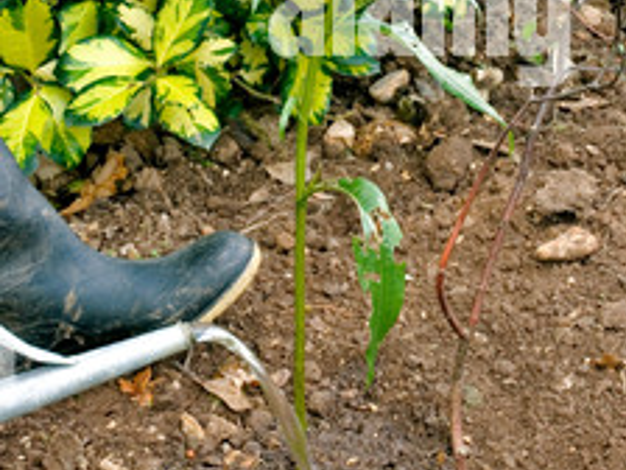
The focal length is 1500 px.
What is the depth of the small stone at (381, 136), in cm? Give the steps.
Edges: (354, 153), (414, 129)
Actual span ~ 10.3 cm
Apparent span = sqrt((414 - 354)**2 + (153 - 129)**2) = 65 px
Depth = focal length * actual span / apparent span = 1500 * 10.3 / 65 = 237.7 cm
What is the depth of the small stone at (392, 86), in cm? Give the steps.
Edges: (373, 101), (408, 70)
Actual span ~ 7.8 cm
Apparent span = sqrt((408 - 373)**2 + (101 - 70)**2) = 47 px
Depth = focal length * actual span / apparent span = 1500 * 7.8 / 47 = 248.9 cm
